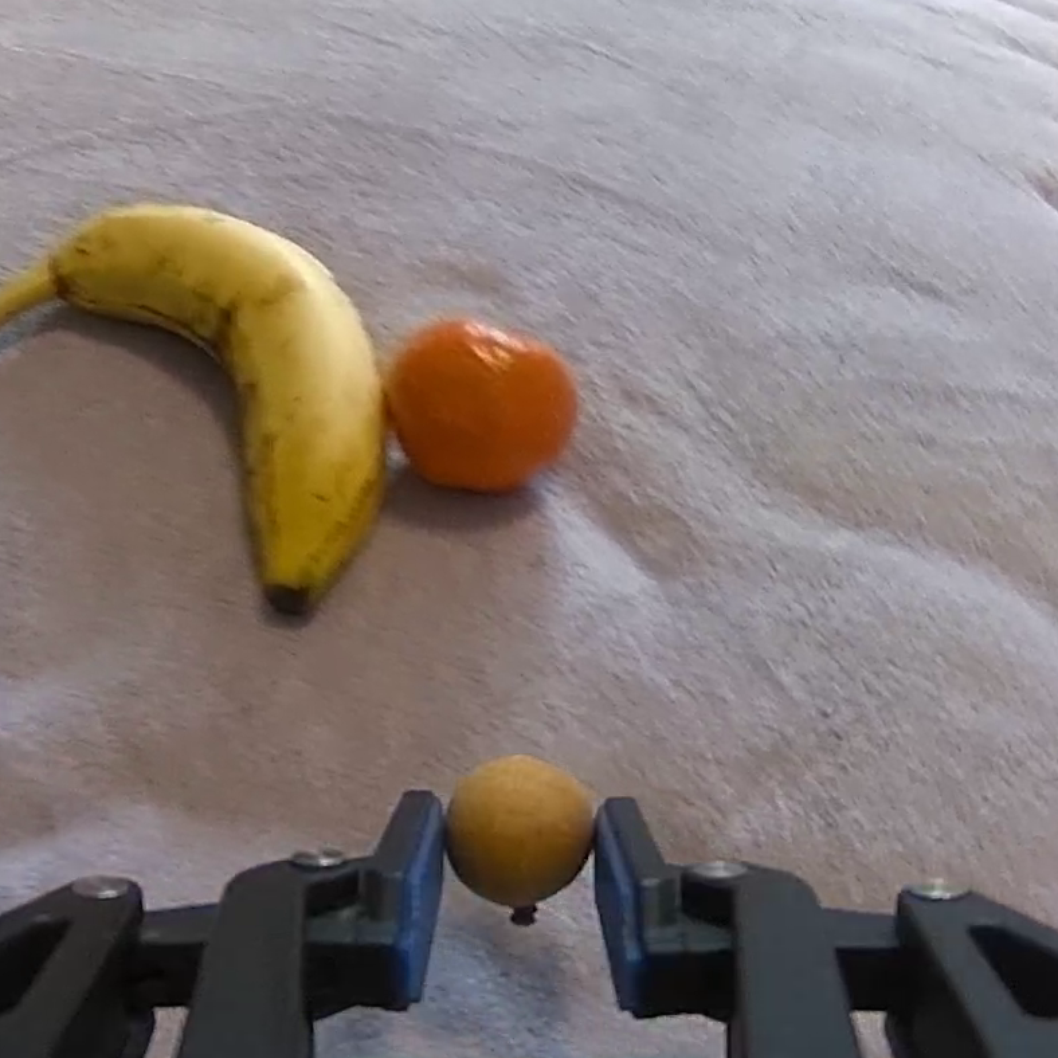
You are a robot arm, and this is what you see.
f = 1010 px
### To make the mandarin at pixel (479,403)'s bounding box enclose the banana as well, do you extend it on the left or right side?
left

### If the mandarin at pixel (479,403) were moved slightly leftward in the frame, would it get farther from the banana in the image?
no

